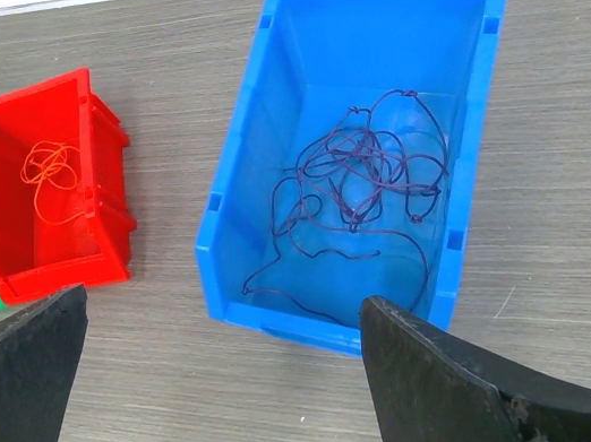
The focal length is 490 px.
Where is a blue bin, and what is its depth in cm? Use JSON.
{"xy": [362, 36], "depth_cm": 35.7}
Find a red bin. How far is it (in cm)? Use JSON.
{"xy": [49, 228], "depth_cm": 47.3}
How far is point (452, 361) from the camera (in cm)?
9.0
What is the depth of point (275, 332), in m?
0.34
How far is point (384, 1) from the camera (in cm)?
32.1
